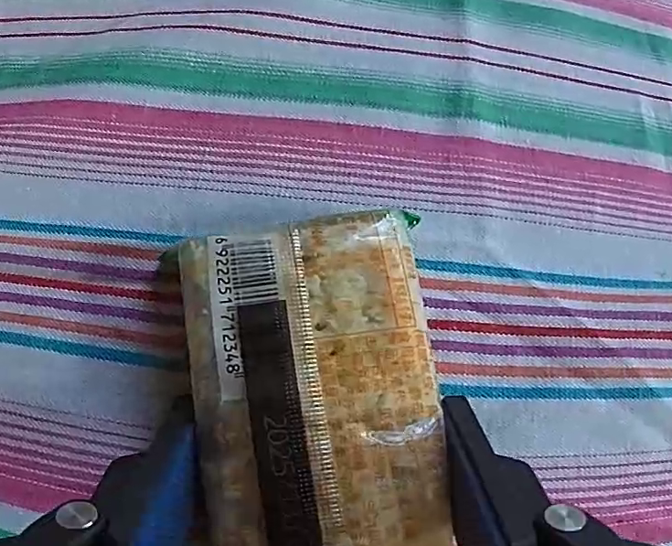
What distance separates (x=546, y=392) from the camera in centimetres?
12.7

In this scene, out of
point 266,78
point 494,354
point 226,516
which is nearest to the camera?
point 226,516

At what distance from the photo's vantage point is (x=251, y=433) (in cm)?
10.5

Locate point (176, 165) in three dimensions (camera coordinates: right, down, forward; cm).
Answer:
(-4.2, -2.8, 14.2)

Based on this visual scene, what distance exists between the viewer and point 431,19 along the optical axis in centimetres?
16.7

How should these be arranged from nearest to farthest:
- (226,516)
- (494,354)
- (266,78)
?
1. (226,516)
2. (494,354)
3. (266,78)

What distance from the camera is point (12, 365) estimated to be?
0.12 metres

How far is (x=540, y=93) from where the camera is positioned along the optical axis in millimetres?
160

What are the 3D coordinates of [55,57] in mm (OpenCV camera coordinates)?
(-89, -68, 153)

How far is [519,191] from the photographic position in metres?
0.15

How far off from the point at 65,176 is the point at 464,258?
108mm

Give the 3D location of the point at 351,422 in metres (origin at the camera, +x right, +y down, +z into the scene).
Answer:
(0.003, 0.029, 0.105)

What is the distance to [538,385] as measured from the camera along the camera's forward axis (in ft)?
0.42

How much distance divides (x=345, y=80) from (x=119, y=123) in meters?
0.07

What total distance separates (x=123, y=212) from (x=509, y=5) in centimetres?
14.4

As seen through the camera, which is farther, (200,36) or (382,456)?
(200,36)

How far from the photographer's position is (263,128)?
148mm

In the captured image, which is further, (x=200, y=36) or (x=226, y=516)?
(x=200, y=36)

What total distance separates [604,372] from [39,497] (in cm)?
14.0

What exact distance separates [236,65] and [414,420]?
4.38 inches

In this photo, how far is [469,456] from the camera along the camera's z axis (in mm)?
98

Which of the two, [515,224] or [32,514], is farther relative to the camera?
[515,224]
